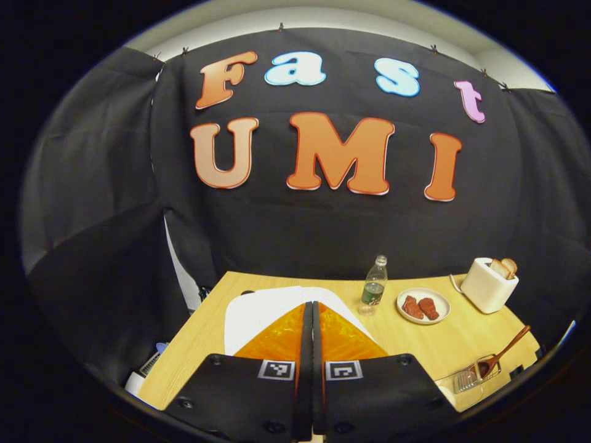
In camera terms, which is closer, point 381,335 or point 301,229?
point 381,335

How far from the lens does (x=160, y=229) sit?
0.769 metres

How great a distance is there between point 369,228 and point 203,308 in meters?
0.656

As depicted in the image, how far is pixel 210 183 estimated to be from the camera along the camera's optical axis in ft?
2.264

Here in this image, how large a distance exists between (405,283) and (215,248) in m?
0.842

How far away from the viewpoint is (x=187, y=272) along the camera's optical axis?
912 millimetres

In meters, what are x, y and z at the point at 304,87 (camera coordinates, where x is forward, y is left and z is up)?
(0.514, -0.020, 0.509)

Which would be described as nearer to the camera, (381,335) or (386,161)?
(381,335)

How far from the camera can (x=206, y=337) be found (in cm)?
41.8

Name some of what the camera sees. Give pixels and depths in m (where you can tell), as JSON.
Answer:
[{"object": "white rice cooker", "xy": [260, 311]}, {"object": "dark brown wooden spoon", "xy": [486, 368]}, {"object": "white plate", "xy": [423, 306], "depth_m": 0.482}]

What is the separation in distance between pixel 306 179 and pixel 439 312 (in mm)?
672

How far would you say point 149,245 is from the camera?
0.683m

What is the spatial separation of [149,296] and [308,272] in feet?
2.452

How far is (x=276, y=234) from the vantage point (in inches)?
28.39

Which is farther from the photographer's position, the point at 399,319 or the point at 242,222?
the point at 242,222

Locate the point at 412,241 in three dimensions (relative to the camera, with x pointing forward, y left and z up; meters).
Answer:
(0.662, -0.453, -0.088)

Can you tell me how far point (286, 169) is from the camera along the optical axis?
2.050 ft

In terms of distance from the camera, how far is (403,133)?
529 millimetres
